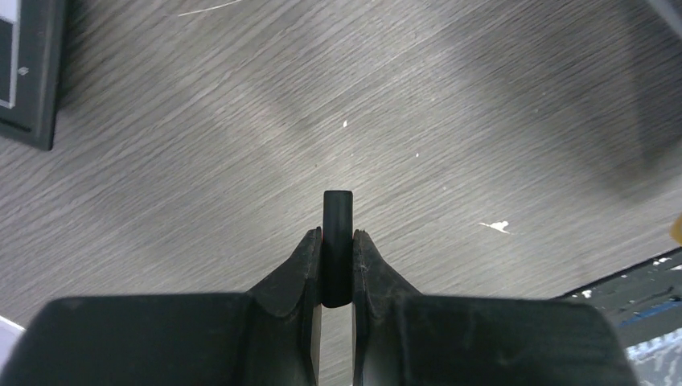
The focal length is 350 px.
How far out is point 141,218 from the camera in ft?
0.671

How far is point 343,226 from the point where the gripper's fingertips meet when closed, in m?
0.027

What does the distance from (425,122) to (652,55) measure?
119mm

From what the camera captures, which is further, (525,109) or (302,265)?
(525,109)

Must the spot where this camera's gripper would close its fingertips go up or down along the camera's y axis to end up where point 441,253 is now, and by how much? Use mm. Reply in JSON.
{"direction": "down", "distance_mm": 23}

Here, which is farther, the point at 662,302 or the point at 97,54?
the point at 662,302

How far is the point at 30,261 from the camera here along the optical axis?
0.215 m

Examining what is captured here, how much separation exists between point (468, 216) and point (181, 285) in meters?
0.198

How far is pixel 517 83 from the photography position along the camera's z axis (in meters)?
0.179

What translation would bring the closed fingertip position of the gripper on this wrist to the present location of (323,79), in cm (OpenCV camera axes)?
(-0.6, -7.5, 2.0)

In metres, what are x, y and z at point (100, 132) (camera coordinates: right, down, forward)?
(-0.122, -0.032, 0.175)

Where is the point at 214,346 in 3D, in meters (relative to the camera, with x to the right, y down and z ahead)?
(-0.012, 0.014, 0.033)

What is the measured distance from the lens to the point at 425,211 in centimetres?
21.9

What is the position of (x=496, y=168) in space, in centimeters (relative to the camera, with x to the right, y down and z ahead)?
(9.3, -1.6, 20.6)

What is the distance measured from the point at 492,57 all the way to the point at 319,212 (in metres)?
0.125

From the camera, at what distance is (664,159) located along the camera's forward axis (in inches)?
8.35

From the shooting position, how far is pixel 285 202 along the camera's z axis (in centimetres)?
20.7

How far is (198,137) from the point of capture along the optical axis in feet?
0.593

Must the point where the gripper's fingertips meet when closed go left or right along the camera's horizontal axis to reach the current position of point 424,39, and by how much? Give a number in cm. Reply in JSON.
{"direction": "right", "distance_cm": 4.2}

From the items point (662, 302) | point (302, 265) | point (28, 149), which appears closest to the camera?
point (302, 265)

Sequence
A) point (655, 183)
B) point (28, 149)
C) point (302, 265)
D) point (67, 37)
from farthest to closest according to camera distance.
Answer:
point (655, 183), point (28, 149), point (67, 37), point (302, 265)

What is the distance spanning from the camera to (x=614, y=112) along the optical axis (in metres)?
0.192

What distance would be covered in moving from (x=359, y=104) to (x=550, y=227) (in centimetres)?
16.1

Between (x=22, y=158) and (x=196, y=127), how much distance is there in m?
0.093

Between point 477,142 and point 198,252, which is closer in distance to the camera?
point 477,142

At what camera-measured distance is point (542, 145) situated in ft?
0.655

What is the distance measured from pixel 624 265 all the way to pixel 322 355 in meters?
0.248
